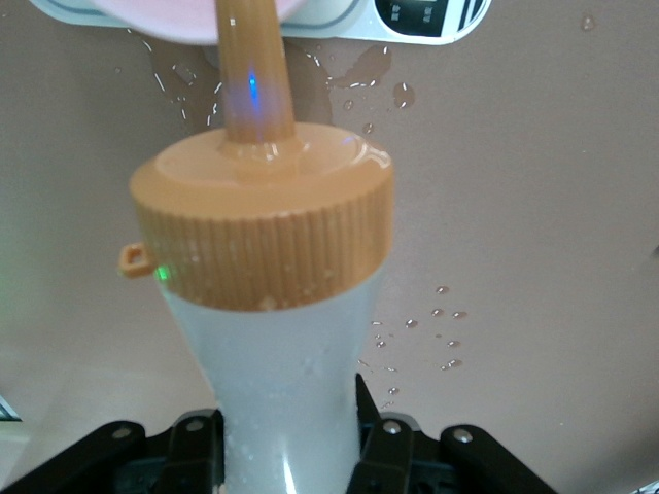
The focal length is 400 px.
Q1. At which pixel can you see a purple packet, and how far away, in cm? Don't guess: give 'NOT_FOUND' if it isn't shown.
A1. NOT_FOUND

Q2. Tell which is farther away: the spot at pixel (x=21, y=228) or the orange cap @ (x=264, y=226). Don't guess: give 'NOT_FOUND' if it isn't shown.
A2. The spot at pixel (x=21, y=228).

Q3. Depth estimate for the spot at pixel (x=621, y=133), please. Roughly is fine.
A3. 23 cm.

Q4. Give me the range from the camera to the spot at pixel (x=353, y=129). Roughly is fine.
A4. 24 cm.

